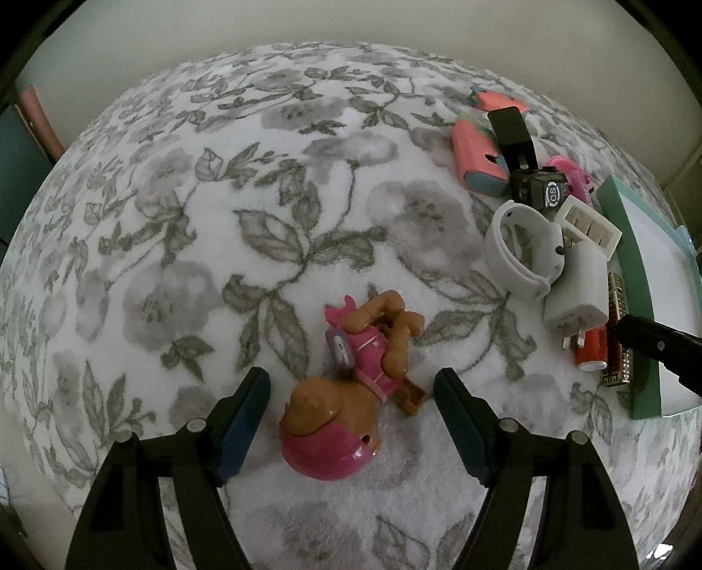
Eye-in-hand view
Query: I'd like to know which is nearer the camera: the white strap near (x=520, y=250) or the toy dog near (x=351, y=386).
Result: toy dog
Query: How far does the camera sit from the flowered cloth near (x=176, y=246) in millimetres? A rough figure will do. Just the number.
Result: 146
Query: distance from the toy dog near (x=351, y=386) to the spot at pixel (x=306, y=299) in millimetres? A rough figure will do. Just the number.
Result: 54
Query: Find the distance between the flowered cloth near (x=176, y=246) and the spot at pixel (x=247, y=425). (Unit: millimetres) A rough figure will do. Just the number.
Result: 127
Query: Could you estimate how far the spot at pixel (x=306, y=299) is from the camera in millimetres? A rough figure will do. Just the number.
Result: 135
